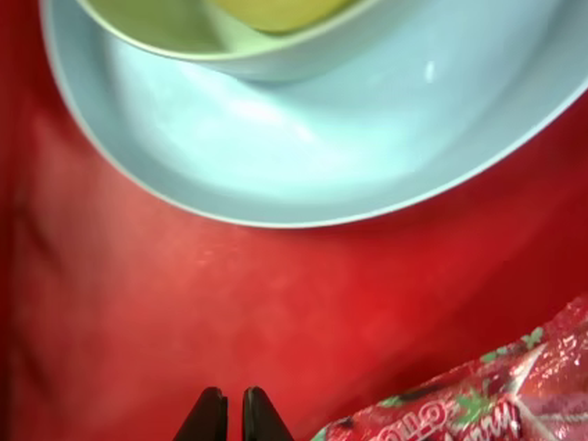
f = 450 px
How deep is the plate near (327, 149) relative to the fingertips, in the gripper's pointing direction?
6.9 centimeters
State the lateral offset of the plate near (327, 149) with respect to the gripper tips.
3.0 centimeters to the right
